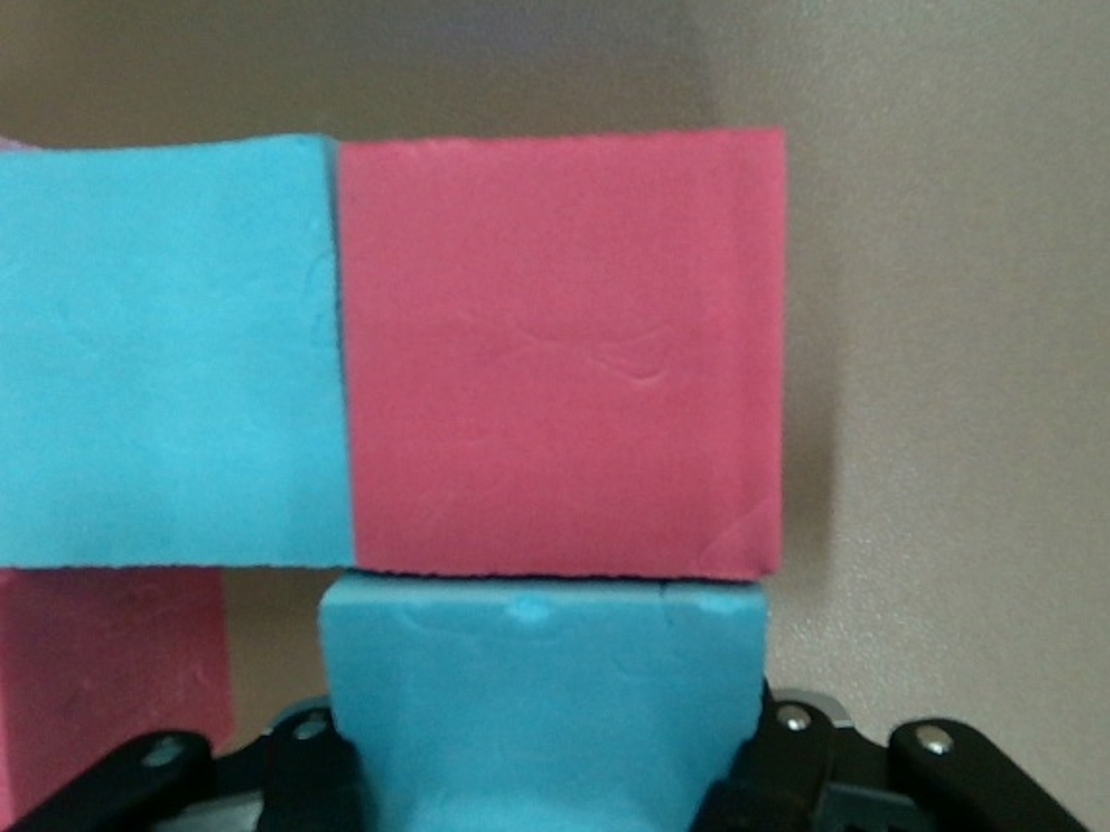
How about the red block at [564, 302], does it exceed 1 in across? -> Yep.
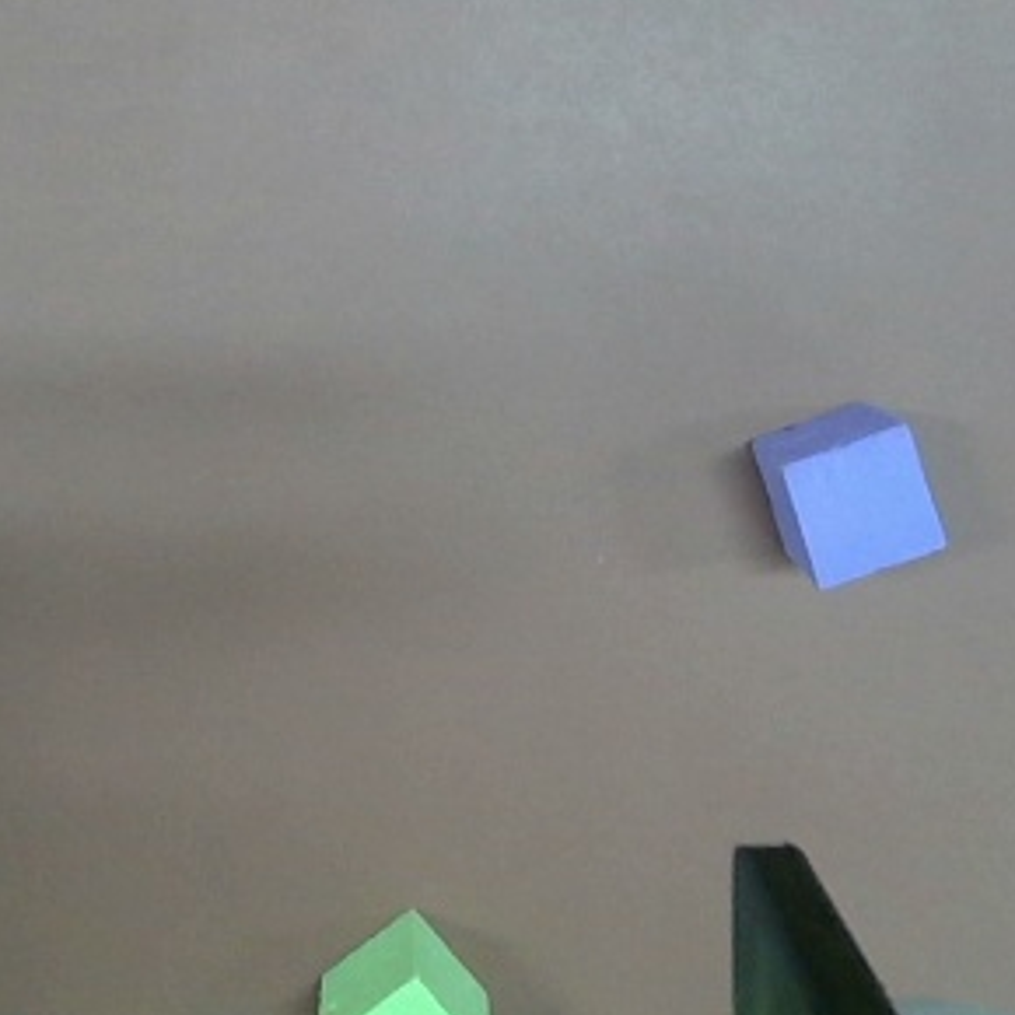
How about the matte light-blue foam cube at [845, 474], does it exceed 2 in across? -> Yep.
